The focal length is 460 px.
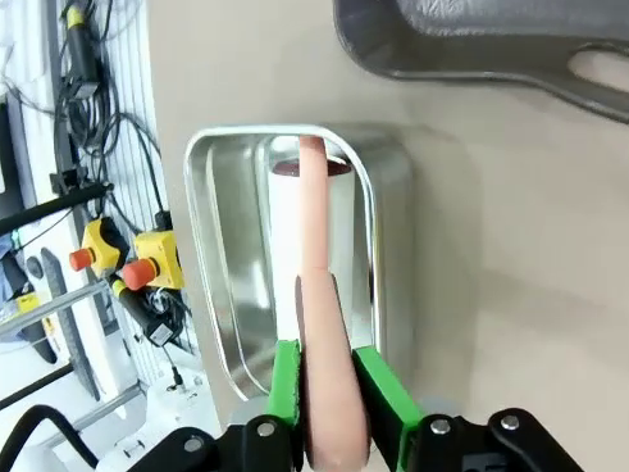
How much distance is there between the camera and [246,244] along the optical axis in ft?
0.983

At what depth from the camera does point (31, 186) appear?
3.166ft

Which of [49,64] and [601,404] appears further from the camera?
[49,64]

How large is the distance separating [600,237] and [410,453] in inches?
5.43

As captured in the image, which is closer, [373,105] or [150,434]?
[373,105]

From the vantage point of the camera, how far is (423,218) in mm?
238

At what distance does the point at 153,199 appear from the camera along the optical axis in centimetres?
67.8

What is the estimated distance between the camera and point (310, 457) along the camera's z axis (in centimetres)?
11.3

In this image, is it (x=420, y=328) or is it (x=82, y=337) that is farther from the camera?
(x=82, y=337)

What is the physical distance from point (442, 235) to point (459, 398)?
10.3 centimetres

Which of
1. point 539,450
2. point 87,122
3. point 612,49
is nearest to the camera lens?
point 539,450

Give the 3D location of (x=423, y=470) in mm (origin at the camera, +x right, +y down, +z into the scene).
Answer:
(22, 49, 87)

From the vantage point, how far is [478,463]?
3.80 inches

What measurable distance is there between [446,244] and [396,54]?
99 millimetres

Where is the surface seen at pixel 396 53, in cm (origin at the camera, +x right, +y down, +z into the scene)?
(3.6, -8.3, 19.7)

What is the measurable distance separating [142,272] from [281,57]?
425mm

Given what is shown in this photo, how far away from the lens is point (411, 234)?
240mm

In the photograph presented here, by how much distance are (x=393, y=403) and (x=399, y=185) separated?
12.2 cm

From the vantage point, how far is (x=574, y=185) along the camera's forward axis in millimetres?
181

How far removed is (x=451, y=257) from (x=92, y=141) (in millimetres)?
700

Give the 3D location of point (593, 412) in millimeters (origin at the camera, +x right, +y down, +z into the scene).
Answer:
(148, 93, 203)

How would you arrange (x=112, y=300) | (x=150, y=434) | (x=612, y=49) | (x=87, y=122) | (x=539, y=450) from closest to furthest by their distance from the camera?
(x=539, y=450), (x=612, y=49), (x=150, y=434), (x=87, y=122), (x=112, y=300)

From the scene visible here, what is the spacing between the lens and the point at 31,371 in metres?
1.695
